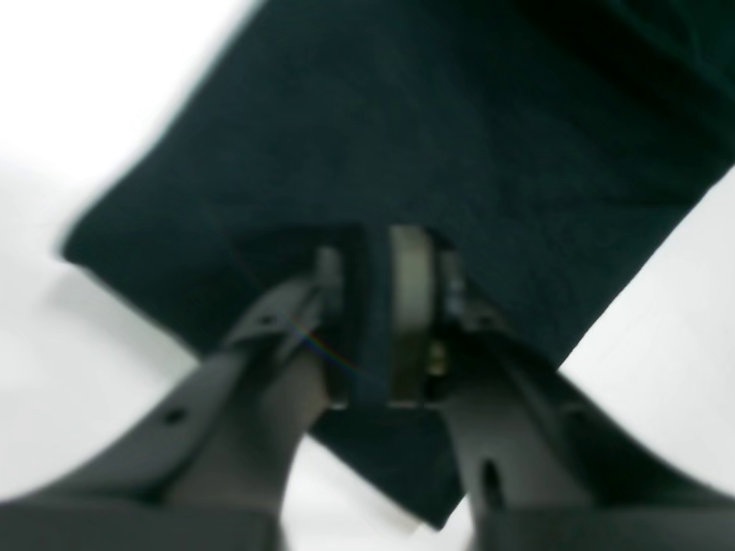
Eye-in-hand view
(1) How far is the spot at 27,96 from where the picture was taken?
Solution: ~0.155 meters
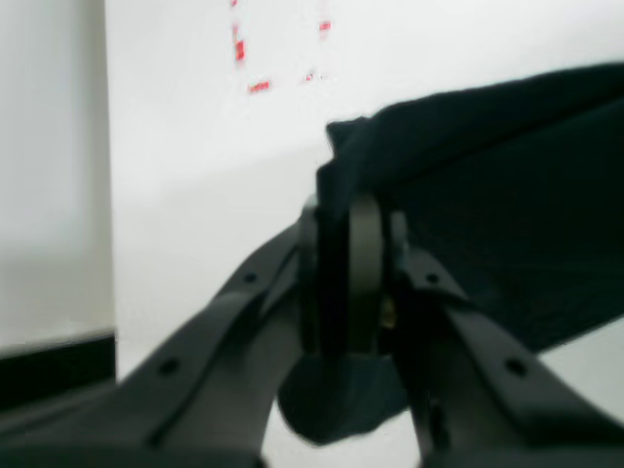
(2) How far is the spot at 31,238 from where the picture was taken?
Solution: ~0.474 meters
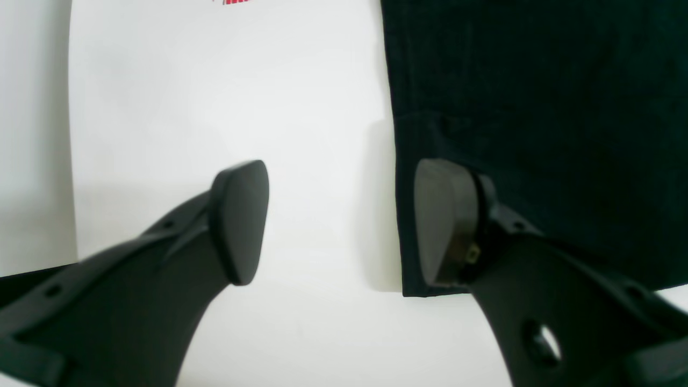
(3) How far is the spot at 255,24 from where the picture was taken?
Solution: ~0.229 meters
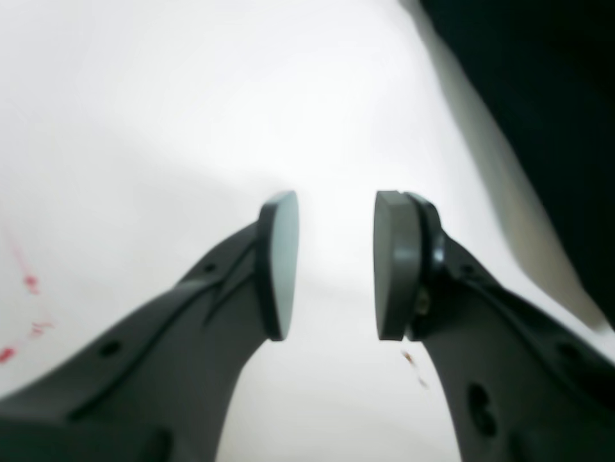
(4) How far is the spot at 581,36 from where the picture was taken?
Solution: ~0.166 meters
